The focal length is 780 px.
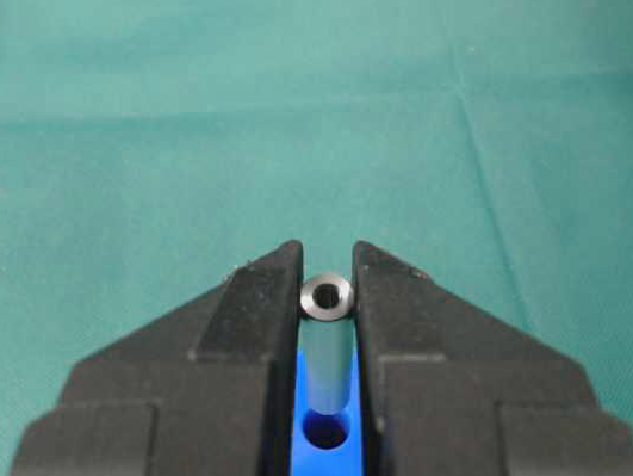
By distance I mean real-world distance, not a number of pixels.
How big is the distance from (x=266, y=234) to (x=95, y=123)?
9.6cm

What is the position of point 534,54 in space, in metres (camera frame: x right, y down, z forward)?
(0.104, -0.087, 0.367)

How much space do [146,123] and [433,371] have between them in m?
0.271

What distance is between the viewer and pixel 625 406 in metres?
0.268

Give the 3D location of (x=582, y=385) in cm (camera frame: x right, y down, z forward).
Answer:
(3.1, 1.7, 9.0)

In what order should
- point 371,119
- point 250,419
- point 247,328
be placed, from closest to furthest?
point 250,419 < point 247,328 < point 371,119

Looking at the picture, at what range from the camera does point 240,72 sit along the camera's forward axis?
35.9cm

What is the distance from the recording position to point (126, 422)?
81 millimetres

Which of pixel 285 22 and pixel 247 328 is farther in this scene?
pixel 285 22

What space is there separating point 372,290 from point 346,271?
0.578ft

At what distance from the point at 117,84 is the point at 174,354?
0.281 metres

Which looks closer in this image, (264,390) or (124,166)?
(264,390)

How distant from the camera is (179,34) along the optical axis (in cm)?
37.3

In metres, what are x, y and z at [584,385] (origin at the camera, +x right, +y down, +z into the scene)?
(0.031, 0.017, 0.090)

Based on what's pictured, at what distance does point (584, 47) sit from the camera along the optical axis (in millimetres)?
370

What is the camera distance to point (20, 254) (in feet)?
0.992

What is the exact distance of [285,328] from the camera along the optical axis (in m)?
0.119

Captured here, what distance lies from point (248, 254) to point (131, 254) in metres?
0.045

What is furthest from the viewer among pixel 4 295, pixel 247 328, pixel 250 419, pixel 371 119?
pixel 371 119

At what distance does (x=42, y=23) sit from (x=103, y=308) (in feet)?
0.543

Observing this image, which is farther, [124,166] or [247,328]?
[124,166]

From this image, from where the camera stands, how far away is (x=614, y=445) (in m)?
0.080

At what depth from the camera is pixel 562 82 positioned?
356mm
